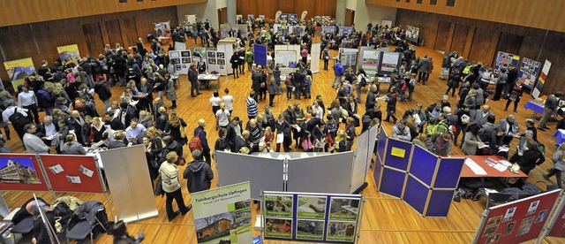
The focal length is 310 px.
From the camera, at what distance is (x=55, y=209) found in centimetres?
557

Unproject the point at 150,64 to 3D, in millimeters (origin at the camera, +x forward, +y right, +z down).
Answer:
(12750, -5473, -2361)

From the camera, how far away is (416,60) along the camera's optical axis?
15336 millimetres

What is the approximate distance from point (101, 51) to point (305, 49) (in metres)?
13.0

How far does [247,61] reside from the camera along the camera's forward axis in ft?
55.5

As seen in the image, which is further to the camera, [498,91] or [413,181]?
[498,91]

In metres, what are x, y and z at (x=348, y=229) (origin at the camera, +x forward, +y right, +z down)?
(4.92, 1.05, 1.72)

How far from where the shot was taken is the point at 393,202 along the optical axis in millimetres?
7094

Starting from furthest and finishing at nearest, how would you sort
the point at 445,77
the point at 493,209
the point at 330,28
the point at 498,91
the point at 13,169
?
the point at 330,28, the point at 445,77, the point at 498,91, the point at 13,169, the point at 493,209

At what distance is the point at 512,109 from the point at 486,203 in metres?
7.84

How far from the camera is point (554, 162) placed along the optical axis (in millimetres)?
7281

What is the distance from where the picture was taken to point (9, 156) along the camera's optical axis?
5738 mm

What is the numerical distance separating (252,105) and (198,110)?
11.7 feet

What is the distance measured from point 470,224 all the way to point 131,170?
694cm

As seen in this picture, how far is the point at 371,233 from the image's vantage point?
6.18m

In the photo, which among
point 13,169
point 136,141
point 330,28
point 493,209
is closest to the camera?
point 493,209

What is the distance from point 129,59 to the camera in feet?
43.4

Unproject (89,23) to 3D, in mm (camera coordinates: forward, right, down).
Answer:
(18234, -11441, -5838)

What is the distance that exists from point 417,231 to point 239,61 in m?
12.3

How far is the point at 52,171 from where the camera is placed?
19.4 feet

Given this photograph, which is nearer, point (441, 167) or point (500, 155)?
point (441, 167)

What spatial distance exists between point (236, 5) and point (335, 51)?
1982cm

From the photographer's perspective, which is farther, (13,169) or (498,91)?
(498,91)
